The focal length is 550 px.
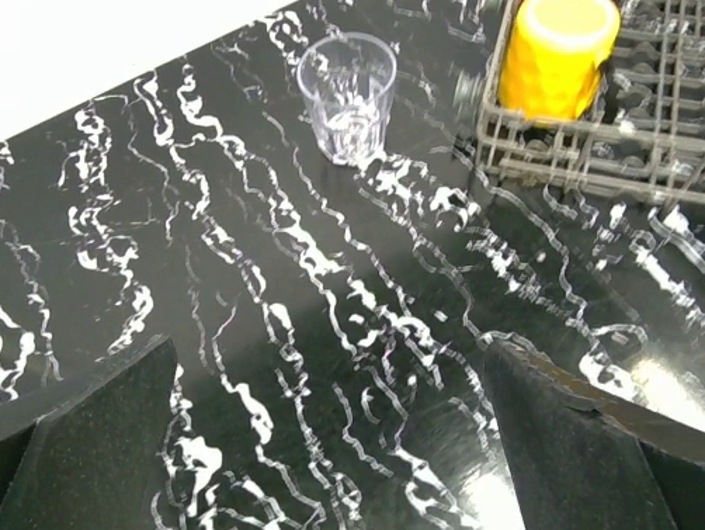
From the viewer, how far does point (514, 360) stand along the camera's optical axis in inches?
5.25

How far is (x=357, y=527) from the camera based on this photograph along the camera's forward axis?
0.385m

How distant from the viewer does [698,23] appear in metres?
0.575

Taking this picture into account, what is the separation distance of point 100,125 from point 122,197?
0.102 metres

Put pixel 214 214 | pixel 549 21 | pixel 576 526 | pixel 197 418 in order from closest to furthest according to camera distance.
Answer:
pixel 576 526 → pixel 197 418 → pixel 549 21 → pixel 214 214

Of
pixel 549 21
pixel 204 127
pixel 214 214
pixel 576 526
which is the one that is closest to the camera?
pixel 576 526

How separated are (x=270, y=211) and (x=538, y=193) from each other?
0.245 metres

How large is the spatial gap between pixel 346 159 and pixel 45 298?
305mm

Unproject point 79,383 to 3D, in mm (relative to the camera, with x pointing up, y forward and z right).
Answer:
(-23, 104, -53)

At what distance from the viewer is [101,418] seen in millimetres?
100

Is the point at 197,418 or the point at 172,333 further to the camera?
the point at 172,333

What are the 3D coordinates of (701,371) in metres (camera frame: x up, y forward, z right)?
(-0.082, 0.420, 0.266)

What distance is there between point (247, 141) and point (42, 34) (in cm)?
23.6

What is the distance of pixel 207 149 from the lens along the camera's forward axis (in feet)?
1.804

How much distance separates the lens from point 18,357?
0.461 m

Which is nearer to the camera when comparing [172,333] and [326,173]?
[172,333]

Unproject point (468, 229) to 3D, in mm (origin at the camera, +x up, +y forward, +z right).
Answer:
(31, 489, 102)

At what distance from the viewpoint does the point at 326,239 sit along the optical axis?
49.4 centimetres

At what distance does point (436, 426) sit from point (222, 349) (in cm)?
18.4

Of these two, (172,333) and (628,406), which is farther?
(172,333)

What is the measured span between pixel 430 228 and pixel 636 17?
338 mm

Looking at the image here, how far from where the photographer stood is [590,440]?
94 mm

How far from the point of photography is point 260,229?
0.503 m
